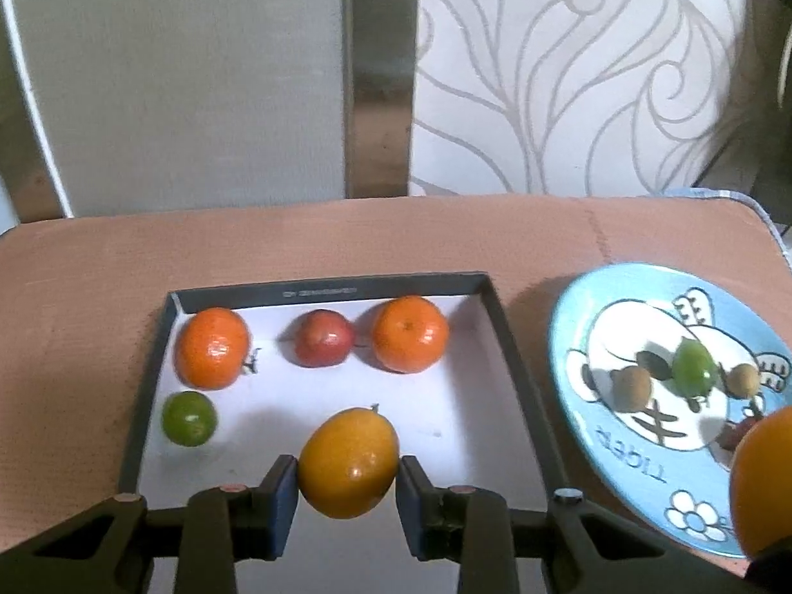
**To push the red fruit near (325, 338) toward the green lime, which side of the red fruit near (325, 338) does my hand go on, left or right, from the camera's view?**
right

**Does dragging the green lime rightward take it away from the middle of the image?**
no

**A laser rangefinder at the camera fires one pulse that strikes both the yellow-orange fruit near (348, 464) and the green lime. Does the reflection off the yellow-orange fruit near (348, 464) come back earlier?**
yes

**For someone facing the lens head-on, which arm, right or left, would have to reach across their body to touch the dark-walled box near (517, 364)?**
right

